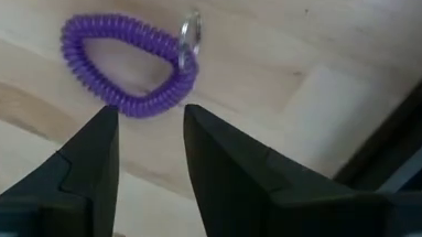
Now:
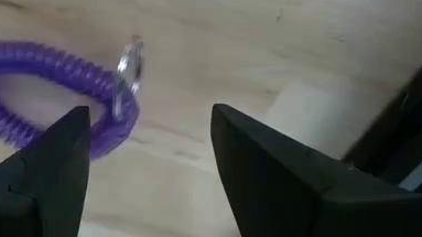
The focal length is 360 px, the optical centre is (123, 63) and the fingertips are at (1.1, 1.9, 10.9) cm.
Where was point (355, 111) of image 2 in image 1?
[375, 97]
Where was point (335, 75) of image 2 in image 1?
[356, 62]
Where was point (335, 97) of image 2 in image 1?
[356, 82]
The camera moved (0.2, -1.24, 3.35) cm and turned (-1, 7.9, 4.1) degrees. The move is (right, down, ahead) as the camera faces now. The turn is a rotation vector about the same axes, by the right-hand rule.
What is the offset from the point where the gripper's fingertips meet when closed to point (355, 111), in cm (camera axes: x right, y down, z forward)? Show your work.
Same point in image 1: (375, 97)
Lens distortion: small
Corrected for the turn = (375, 97) rotated by (1, -7.9, -4.1) degrees = (308, 73)
Shift in x = 308 - 355 = -47 px
Pixels from centre = 308 - 123 = 185 px
Depth = (focal length * move right - pixels from centre * move ahead) / shift = (360 * 0.2 - 185 * 3.35) / (-47) = (72 - 619.75) / (-47) = -547.75 / (-47) = 11.7 cm
Right of the camera = (x - centre x) * depth / focal length = (355 - 123) * 11.7 / 360 = 7.5 cm
Down from the camera = (y - centre y) * depth / focal length = (111 - 63) * 11.7 / 360 = 1.6 cm
Offset = (right, down, depth) - fingertips = (7.5, 1.6, 11.7) - (1.1, 1.9, 10.9) = (6.4, -0.3, 0.8) cm
Between the fingers? no
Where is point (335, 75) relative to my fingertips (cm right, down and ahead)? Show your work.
Same point in image 1: (356, 62)
Lens distortion: small
Corrected for the turn = (356, 62) rotated by (1, -7.9, -4.1) degrees = (290, 42)
Shift in x = 290 - 335 = -45 px
Pixels from centre = 290 - 123 = 167 px
Depth = (focal length * move right - pixels from centre * move ahead) / shift = (360 * 0.2 - 167 * 3.35) / (-45) = (72 - 559.45) / (-45) = -487.45 / (-45) = 10.8 cm
Right of the camera = (x - centre x) * depth / focal length = (335 - 123) * 10.8 / 360 = 6.4 cm
Down from the camera = (y - centre y) * depth / focal length = (75 - 63) * 10.8 / 360 = 0.4 cm
Offset = (right, down, depth) - fingertips = (6.4, 0.4, 10.8) - (1.1, 1.9, 10.9) = (5.3, -1.5, -0.1) cm
Between the fingers? no
